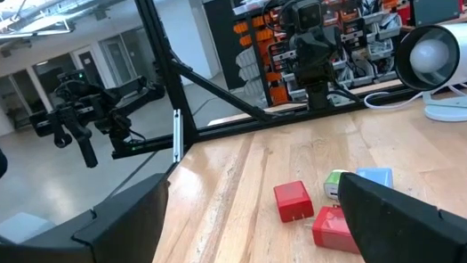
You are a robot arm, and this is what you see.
Looking through the wrist camera, do I go up or down to face the red block @ (291, 195) head-on? Answer in a sentence.
That's a move down.
In which direction and by how much should the end effector translate sideways to align with the blue block @ (380, 175)? Tell me briefly.
19.5 centimeters to the right.
Would the blue block @ (380, 175) remain out ahead of the end effector after it moves 50 centimeters forward? (yes/no)
No.
left or right for the red block @ (291, 195)
Answer in a sentence.
It's right for the red block @ (291, 195).
How far past the fingertips, in the pointing direction, is the red block @ (291, 195)? Answer in a sentence.
The red block @ (291, 195) is 24.6 centimeters ahead.
